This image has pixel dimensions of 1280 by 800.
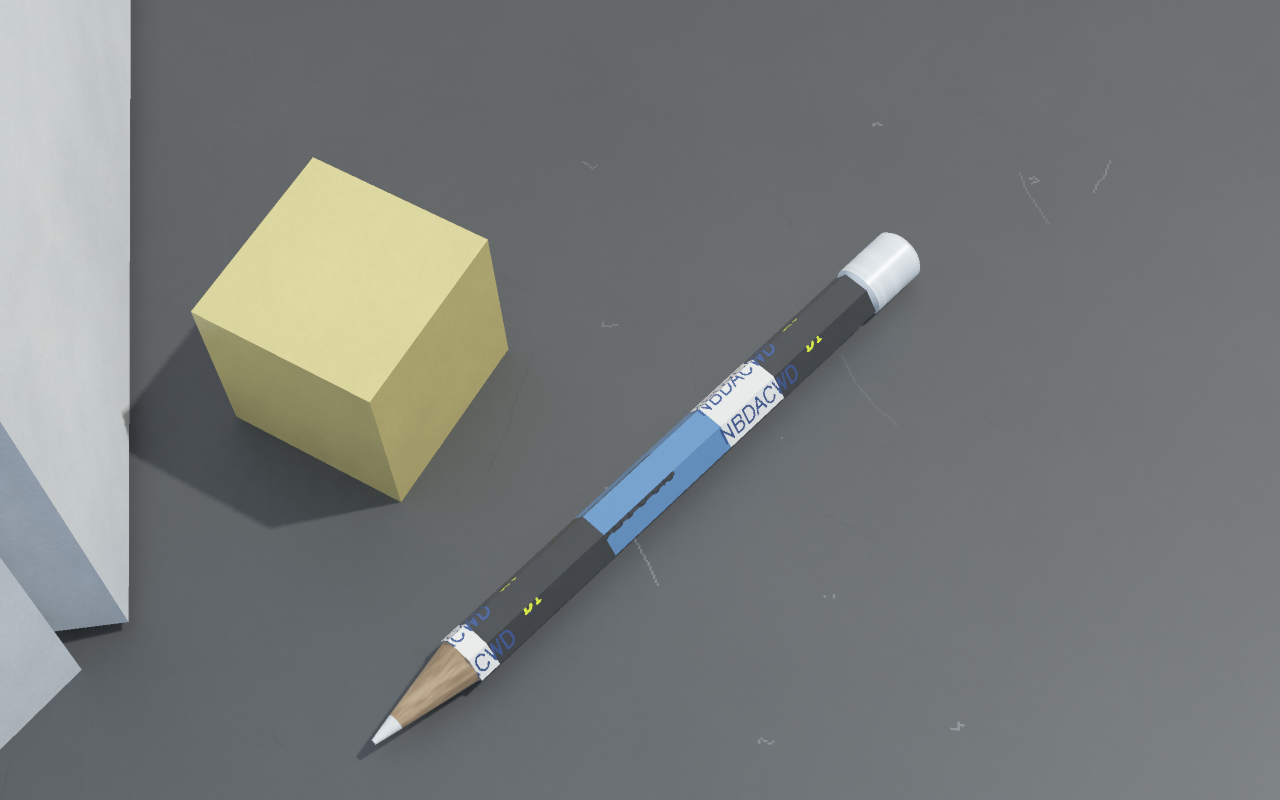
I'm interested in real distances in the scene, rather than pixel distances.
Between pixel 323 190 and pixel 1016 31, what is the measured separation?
15.4 centimetres

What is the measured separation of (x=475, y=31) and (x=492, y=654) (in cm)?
14.7

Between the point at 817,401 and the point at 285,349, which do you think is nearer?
the point at 285,349

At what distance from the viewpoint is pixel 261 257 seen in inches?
14.61

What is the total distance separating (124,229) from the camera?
1.355 feet

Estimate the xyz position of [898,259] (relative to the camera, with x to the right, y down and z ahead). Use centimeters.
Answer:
(5.0, -2.7, 39.8)

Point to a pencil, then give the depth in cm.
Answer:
[657,478], 37.7 cm

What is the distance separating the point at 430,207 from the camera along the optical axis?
42.1 cm

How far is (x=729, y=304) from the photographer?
0.407 meters

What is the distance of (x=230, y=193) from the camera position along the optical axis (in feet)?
1.395

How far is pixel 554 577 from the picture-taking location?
14.51 inches

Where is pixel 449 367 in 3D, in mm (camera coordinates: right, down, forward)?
(-35, -6, 381)

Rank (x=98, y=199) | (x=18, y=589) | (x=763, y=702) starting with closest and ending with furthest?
(x=18, y=589) < (x=763, y=702) < (x=98, y=199)

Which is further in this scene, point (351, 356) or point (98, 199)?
point (98, 199)

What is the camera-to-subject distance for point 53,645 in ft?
1.187

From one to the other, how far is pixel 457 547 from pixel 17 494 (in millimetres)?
85

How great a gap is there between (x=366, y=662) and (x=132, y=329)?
0.288 feet

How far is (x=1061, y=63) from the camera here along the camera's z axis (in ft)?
1.420
